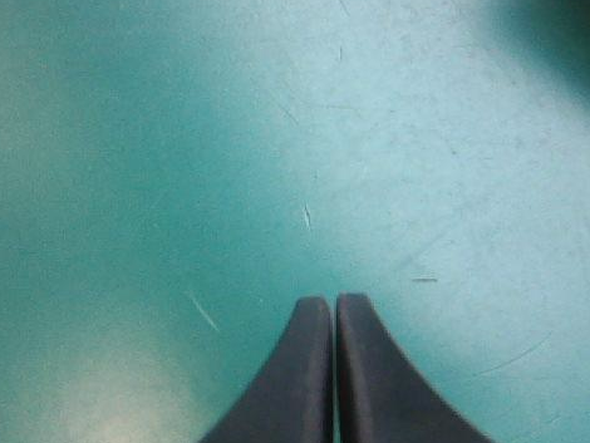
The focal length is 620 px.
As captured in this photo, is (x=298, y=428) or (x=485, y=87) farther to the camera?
(x=485, y=87)

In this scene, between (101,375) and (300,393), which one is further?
(101,375)

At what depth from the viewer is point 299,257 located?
0.247m

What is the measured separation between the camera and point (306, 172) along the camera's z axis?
0.251m

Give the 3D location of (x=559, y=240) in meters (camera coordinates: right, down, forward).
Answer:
(0.102, 0.007, 0.238)

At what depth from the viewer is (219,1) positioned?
0.867 ft

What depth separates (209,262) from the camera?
0.251m

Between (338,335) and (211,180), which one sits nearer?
(338,335)

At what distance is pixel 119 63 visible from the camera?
26.5 centimetres

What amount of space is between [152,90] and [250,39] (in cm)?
4.7

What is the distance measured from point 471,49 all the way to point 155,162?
139 millimetres

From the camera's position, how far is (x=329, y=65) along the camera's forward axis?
25.6cm

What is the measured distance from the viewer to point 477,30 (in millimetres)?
252

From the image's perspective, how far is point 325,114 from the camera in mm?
254

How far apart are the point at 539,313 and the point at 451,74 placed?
0.330 ft

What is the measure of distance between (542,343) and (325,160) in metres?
0.109

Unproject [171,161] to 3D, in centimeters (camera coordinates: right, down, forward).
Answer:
(-5.1, -2.5, 25.8)

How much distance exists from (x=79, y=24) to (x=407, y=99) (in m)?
0.144

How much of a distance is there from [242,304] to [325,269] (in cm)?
3.5

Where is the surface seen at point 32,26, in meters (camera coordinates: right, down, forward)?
(-0.113, -0.084, 0.271)

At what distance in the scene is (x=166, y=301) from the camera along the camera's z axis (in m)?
0.250
